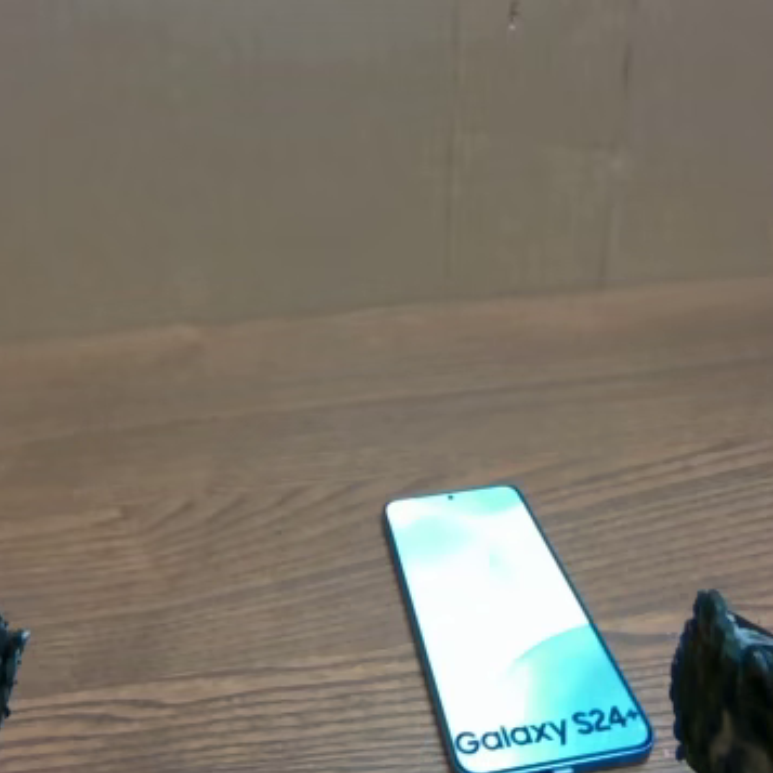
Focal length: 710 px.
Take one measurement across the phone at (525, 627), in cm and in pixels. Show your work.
Physical size ~ 7.5 cm
Edge pixels: (420, 657), (585, 611)
Size in the image = sqrt((585 - 420)**2 + (657 - 611)**2) = 171 px
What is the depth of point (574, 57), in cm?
56.0
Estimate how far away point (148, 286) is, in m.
0.601
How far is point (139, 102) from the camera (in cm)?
53.5
